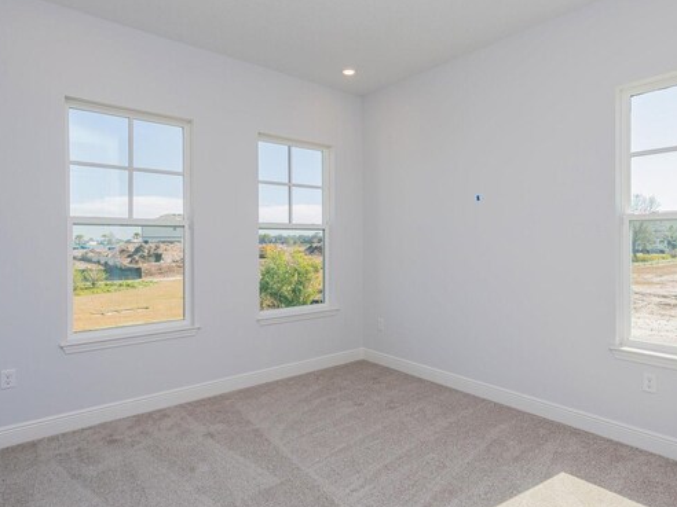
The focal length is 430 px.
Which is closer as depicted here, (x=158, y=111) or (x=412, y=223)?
(x=158, y=111)

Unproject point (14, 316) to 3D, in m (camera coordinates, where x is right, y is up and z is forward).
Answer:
(-2.03, -0.40, 2.85)

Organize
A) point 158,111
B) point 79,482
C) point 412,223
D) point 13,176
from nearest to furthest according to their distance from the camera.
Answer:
point 79,482 < point 13,176 < point 158,111 < point 412,223

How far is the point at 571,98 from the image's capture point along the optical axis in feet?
9.27

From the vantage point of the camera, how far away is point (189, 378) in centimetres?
355

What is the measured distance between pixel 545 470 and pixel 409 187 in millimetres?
2584

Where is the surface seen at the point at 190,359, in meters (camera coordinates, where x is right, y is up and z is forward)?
(-1.18, -0.85, 3.56)

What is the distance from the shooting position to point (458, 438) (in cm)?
275

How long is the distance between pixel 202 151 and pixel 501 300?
267 cm

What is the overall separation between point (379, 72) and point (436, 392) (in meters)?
2.88

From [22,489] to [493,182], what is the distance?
3.50 m

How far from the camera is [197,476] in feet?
7.94

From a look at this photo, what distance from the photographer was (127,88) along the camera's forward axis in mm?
3221

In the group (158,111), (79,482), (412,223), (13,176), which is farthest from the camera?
(412,223)

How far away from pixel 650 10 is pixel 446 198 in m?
1.86

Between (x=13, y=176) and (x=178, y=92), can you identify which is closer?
(x=13, y=176)

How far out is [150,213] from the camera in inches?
135

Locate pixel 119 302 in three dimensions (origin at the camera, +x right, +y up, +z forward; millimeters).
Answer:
(-1617, -365, 3314)

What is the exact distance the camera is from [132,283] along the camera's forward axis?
337cm

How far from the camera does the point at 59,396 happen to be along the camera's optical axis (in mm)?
3005

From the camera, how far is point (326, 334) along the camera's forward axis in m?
4.40

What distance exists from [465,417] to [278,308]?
1.94 m

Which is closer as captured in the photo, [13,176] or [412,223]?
[13,176]
